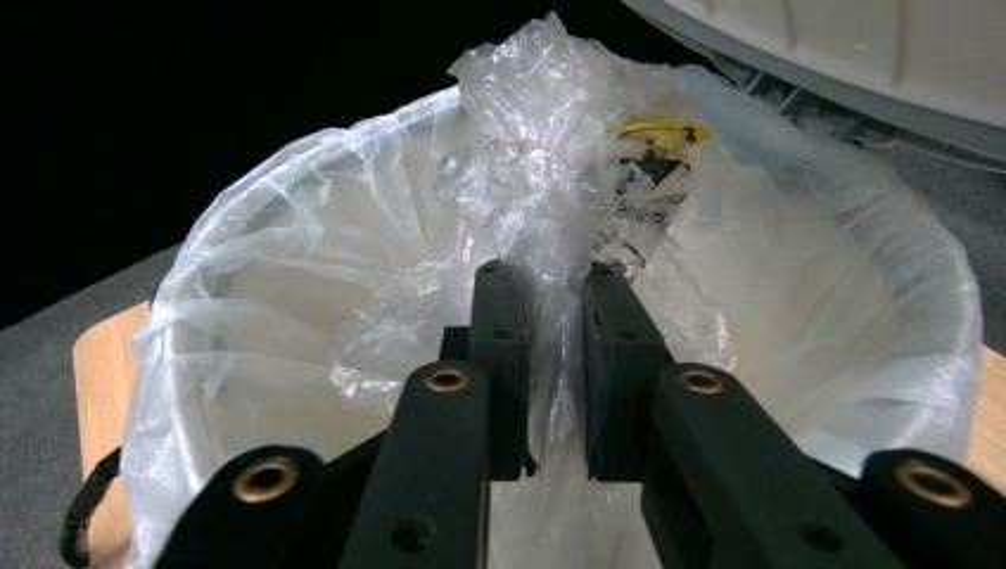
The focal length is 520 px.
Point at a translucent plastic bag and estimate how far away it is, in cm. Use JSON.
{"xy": [805, 285], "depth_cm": 17.7}
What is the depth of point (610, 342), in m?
0.077
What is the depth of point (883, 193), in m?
0.147
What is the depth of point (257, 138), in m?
1.162
